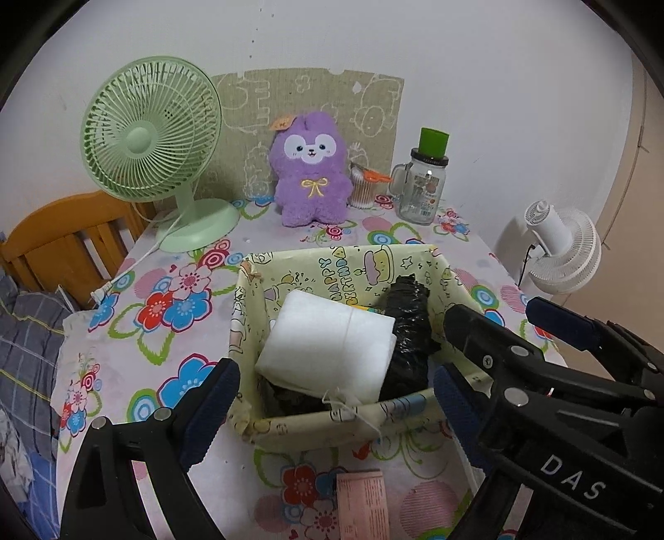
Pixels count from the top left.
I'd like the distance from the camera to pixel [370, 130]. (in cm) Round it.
That's 45 cm.
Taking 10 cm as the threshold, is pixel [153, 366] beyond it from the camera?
Yes
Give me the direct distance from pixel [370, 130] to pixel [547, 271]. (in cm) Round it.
Close to 61 cm.
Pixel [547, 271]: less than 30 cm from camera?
No
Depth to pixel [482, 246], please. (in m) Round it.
The camera is 0.44 m from pixel [482, 246].
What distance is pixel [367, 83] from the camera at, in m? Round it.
The camera is 0.37 m from pixel [367, 83].
